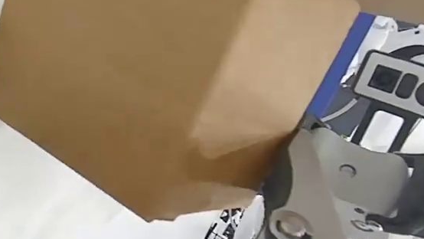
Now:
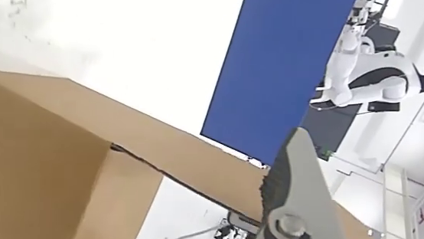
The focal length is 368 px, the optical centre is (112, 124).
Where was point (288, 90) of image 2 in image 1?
hidden
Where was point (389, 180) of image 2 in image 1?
hidden
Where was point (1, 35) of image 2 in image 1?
out of view
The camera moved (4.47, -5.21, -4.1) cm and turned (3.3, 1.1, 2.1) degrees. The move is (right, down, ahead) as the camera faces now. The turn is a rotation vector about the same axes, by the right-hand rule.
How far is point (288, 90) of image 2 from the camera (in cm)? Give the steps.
In image 1: hidden, so can't triangulate
Estimated depth ≈ 100.9 cm
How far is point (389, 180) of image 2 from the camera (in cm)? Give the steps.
In image 1: hidden, so can't triangulate
Estimated depth ≈ 627.9 cm
